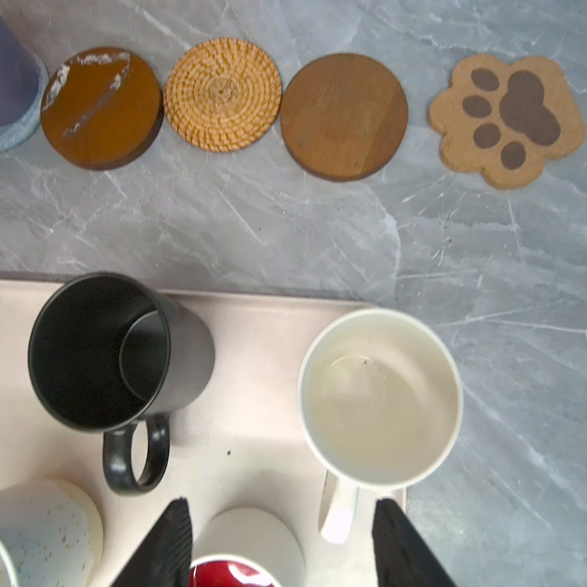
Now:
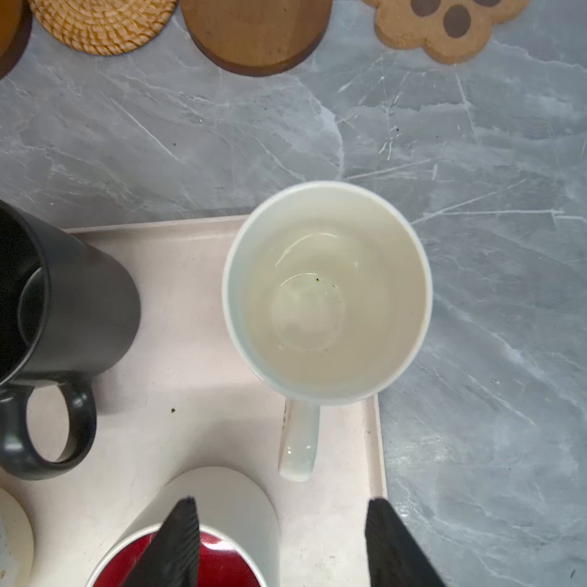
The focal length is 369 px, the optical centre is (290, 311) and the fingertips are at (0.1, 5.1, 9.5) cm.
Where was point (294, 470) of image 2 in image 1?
[331, 536]
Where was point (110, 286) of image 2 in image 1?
[200, 346]
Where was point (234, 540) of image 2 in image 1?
[270, 575]
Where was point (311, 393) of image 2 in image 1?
[354, 476]
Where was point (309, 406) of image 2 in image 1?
[350, 485]
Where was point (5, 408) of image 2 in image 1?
[117, 438]
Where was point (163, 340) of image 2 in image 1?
[229, 391]
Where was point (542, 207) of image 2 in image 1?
[577, 327]
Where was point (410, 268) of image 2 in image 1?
[447, 386]
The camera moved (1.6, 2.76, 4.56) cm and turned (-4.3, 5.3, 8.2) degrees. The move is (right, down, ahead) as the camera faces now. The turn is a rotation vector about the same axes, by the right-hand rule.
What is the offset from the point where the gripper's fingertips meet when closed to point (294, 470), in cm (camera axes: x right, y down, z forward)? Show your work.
Same point in image 1: (331, 536)
Lens distortion: small, but non-square pixels can throw off triangulation
Estimated depth ≈ 14.9 cm
Right of the camera ≈ 0.2 cm
Down from the camera ≈ 6.0 cm
Offset = (right, down, depth) - fingertips = (0.2, 6.0, 14.9) - (0.1, 5.1, 9.5) = (0.1, 0.9, 5.4) cm
Is that point where the fingertips would close? no
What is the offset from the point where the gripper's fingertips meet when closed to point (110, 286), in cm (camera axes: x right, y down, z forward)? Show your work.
Same point in image 1: (200, 346)
Lens distortion: small
Corrected for the turn = (200, 346) rotated by (4.3, -5.3, -8.2) degrees = (168, 334)
Disparity in x = 168 - 110 = 58 px
Pixels from centre = 168 - 290 = -122 px
Depth = (focal length * move right - pixels from centre * move ahead) / disparity = (369 * 1.6 - (-122) * 4.56) / 58 = (590.4 - (-556.32)) / 58 = 1146.72 / 58 = 19.8 cm
Right of the camera = (x - centre x) * depth / focal length = (110 - 290) * 19.8 / 369 = -9.7 cm
Down from the camera = (y - centre y) * depth / focal length = (286 - 311) * 19.8 / 369 = -1.3 cm
Offset = (right, down, depth) - fingertips = (-9.7, -1.3, 19.8) - (0.1, 5.1, 9.5) = (-9.8, -6.4, 10.3) cm
Is that point where the fingertips would close? no
